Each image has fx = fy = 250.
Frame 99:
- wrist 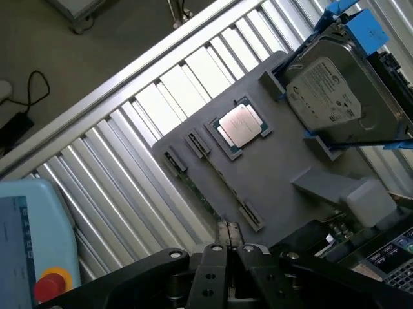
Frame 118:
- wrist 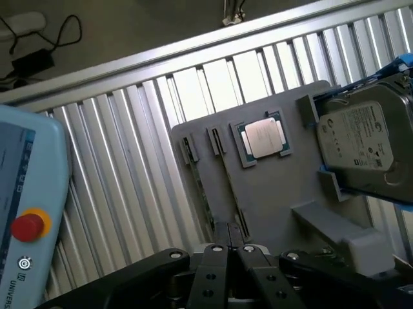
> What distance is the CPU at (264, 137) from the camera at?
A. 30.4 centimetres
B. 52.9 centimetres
A
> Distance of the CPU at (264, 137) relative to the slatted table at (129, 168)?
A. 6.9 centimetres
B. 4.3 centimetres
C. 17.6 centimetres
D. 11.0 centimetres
C
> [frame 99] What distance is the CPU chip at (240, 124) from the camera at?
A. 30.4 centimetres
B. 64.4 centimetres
A
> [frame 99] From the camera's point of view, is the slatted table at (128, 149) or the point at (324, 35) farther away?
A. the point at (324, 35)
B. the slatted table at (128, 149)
B
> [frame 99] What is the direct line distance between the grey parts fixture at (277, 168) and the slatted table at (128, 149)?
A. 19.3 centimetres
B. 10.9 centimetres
A
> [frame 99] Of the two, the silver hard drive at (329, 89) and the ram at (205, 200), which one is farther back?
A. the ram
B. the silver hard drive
A
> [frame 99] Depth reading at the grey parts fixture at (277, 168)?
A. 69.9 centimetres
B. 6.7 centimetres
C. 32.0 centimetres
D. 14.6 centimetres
C
